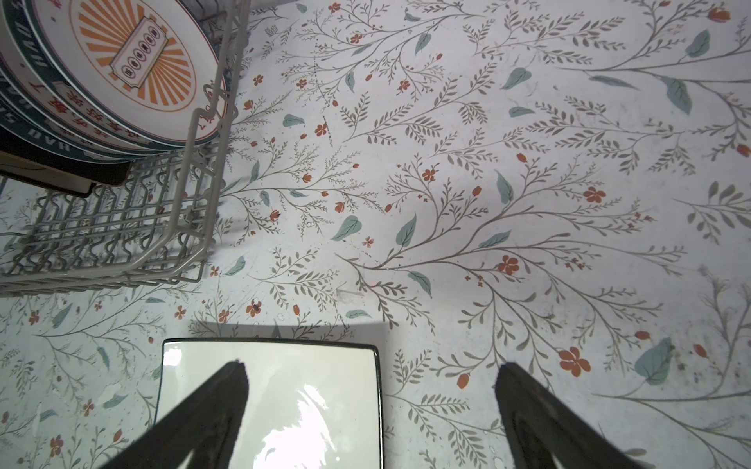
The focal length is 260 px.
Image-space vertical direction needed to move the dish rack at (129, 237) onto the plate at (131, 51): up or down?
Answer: up
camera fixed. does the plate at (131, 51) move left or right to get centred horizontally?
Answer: right
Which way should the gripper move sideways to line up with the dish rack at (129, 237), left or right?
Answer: left
